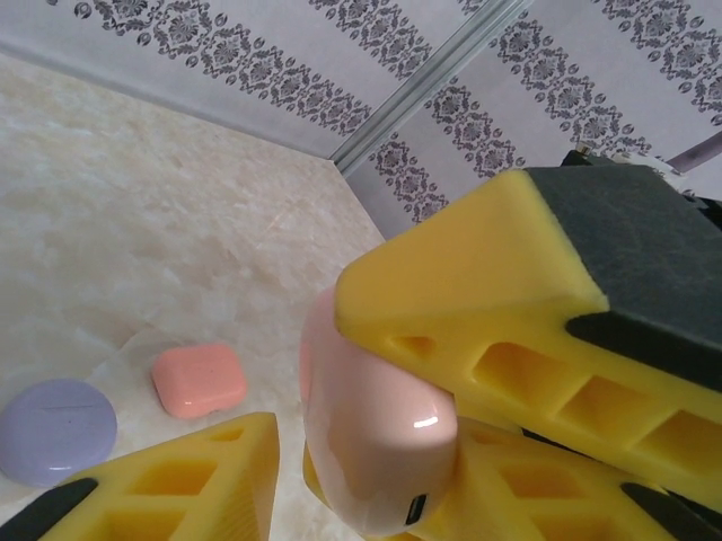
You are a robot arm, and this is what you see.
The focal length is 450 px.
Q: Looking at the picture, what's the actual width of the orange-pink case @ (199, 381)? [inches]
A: It measures about 2.3 inches.
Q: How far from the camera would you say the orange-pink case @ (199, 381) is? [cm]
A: 26.9 centimeters from the camera.
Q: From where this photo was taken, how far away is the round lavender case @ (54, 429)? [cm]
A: Roughly 19.7 centimeters.
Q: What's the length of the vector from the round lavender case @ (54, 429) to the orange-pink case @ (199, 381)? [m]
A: Just about 0.083 meters.
